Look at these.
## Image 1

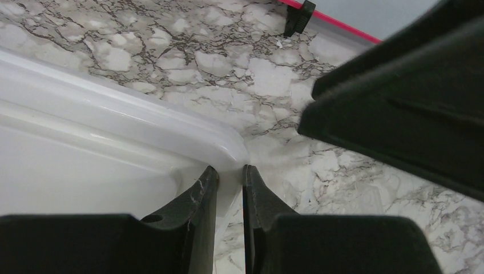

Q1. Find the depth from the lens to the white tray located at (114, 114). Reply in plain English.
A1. The depth of the white tray located at (114, 114) is 121 mm.

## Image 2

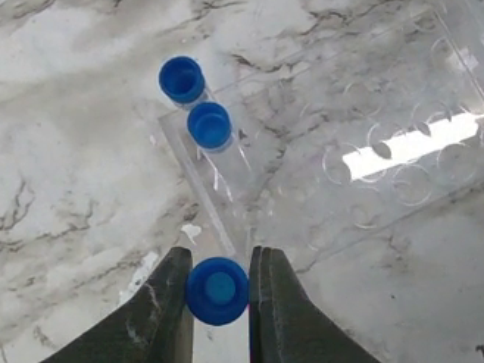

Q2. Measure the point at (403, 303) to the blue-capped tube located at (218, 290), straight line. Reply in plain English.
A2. The blue-capped tube located at (218, 290) lies at a distance from the point at (403, 303) of about 159 mm.

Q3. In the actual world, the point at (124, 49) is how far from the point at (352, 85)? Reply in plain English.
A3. Between the point at (124, 49) and the point at (352, 85), the distance is 103 mm.

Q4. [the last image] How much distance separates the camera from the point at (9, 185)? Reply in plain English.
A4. Along the camera's viewing axis, the point at (9, 185) is 281 mm out.

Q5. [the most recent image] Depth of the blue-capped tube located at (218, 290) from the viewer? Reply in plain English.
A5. The blue-capped tube located at (218, 290) lies at roughly 123 mm from the camera.

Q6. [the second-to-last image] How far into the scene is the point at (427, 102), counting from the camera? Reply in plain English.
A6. The point at (427, 102) appears at a camera distance of 85 mm.

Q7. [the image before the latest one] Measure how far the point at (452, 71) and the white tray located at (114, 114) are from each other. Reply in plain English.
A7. The 3D distance between the point at (452, 71) and the white tray located at (114, 114) comes to 138 mm.

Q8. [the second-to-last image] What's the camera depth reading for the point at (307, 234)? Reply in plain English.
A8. Measured from the camera, the point at (307, 234) is 33 mm away.

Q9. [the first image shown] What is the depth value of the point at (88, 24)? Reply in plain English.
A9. The point at (88, 24) is at a depth of 214 mm.

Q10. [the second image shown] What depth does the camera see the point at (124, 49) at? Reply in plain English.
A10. The estimated depth of the point at (124, 49) from the camera is 287 mm.

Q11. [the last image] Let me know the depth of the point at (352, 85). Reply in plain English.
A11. The camera's distance to the point at (352, 85) comes out to 278 mm.

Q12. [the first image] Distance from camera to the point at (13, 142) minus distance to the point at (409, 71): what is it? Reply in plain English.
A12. From the viewpoint, the point at (13, 142) is farther than the point at (409, 71) by approximately 48 mm.

